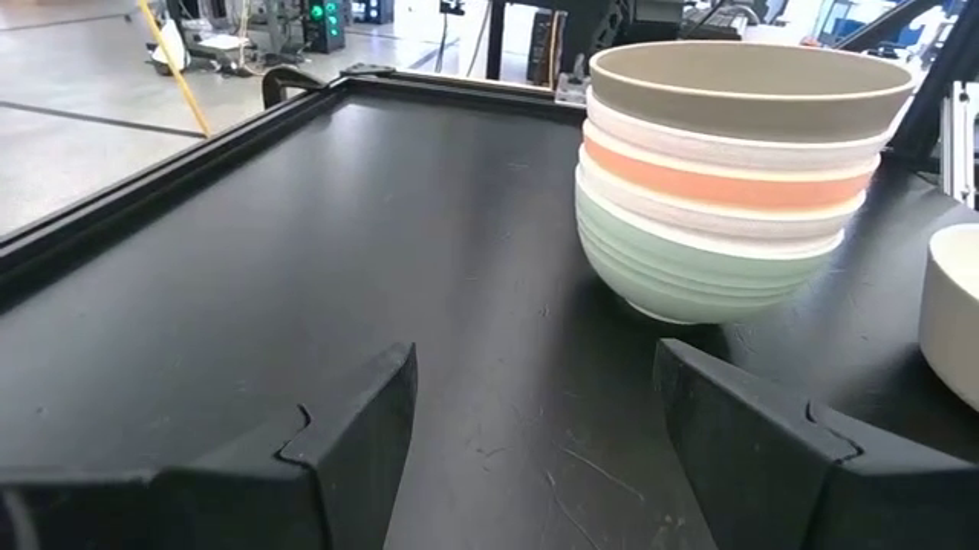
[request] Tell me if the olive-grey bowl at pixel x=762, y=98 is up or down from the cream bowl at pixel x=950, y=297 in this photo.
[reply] up
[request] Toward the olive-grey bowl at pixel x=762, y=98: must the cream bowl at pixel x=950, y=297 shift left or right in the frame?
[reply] left
